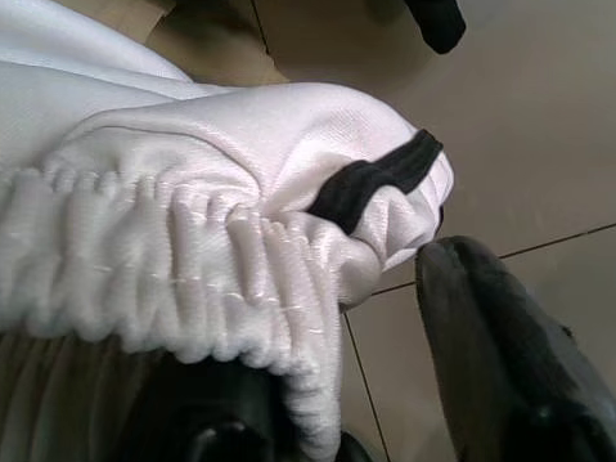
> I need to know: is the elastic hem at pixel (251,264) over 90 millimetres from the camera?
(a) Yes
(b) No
b
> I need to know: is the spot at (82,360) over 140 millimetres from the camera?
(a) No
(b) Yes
a
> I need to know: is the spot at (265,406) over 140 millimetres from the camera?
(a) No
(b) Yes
a
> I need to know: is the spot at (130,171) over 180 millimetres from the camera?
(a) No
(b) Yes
a
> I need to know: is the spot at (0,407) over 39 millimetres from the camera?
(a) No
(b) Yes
b
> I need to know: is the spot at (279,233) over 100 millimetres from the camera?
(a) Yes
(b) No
b
